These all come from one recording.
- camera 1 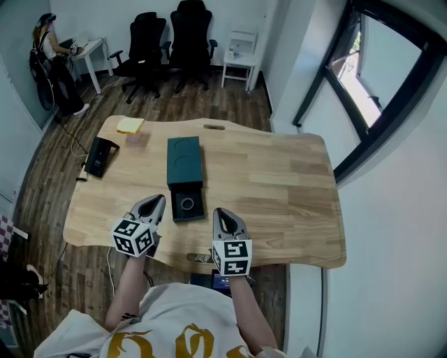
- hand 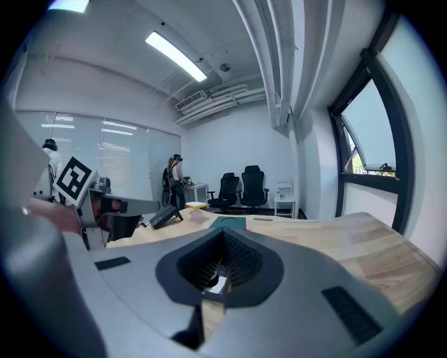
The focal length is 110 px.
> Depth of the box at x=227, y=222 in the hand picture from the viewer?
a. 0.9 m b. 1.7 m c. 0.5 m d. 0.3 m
c.
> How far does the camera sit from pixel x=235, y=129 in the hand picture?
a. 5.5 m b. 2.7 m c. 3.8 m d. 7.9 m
b.
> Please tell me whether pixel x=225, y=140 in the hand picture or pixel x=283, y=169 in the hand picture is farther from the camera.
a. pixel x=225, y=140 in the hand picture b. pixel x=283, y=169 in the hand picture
a.
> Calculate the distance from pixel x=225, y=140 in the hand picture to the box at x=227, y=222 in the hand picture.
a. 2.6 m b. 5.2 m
a.
